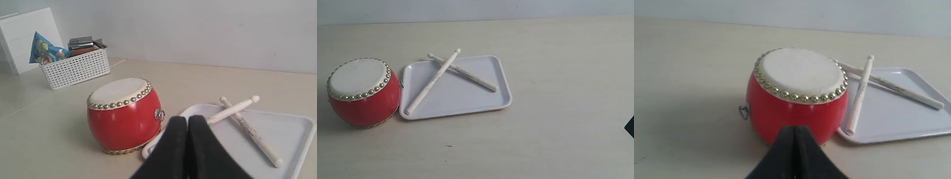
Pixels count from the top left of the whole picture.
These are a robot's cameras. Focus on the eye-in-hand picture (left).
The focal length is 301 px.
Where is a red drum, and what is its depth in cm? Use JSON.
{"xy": [123, 114], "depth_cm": 52.3}
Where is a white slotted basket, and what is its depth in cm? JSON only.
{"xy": [73, 68], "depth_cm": 97.3}
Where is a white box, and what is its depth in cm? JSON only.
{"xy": [18, 35], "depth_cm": 127.2}
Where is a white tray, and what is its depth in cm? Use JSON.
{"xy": [293, 143], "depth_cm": 47.6}
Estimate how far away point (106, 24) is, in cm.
108.5
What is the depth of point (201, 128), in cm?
10.1
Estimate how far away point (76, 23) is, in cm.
120.4
